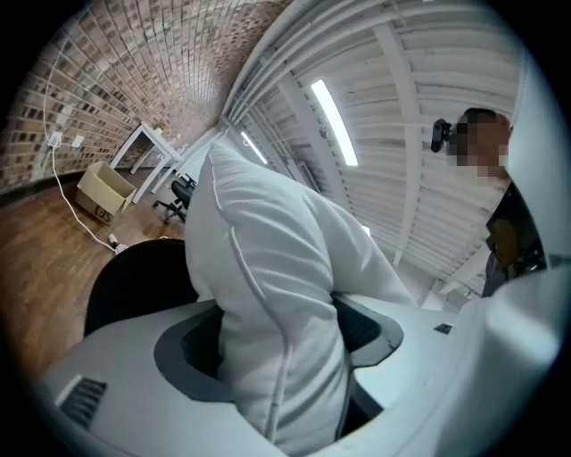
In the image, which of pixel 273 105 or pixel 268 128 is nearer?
pixel 273 105

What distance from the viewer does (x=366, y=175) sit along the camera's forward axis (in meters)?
2.397

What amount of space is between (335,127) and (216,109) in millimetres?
2955

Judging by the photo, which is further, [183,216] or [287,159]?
[287,159]

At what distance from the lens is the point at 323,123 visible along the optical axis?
208.0 centimetres

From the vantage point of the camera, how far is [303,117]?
1994mm

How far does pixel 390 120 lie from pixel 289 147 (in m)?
2.602

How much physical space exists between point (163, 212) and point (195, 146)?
3222 mm

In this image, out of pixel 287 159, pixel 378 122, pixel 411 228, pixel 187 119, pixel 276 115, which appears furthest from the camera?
pixel 287 159

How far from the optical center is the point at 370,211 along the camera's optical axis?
3127 millimetres

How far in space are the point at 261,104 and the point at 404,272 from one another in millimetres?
5906

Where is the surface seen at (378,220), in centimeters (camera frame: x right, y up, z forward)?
(245.9, 14.1, 315.8)

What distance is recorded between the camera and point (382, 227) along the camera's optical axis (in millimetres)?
3209

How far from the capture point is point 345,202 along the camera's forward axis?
3491mm

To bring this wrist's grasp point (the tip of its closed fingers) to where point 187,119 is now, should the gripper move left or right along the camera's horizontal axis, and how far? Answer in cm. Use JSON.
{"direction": "left", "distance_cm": 182.1}

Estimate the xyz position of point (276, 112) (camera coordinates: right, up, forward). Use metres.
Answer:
(-0.232, 2.678, 2.619)

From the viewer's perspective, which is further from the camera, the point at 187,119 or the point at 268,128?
the point at 268,128

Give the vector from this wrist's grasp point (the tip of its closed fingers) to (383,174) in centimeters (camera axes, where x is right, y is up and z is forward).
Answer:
(177.0, 100.1, 195.1)

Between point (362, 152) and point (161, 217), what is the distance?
3.370 m

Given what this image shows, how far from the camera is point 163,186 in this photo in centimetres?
217.5

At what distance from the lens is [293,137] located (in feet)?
9.889

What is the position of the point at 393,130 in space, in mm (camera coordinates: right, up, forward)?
(1491, 1333, 1340)

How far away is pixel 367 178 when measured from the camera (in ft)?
8.065

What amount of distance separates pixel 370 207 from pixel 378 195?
0.531m

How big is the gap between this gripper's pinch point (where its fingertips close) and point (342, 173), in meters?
3.350

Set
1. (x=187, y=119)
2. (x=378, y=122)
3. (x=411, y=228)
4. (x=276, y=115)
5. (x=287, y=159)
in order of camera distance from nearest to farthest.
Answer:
(x=378, y=122) → (x=187, y=119) → (x=411, y=228) → (x=276, y=115) → (x=287, y=159)
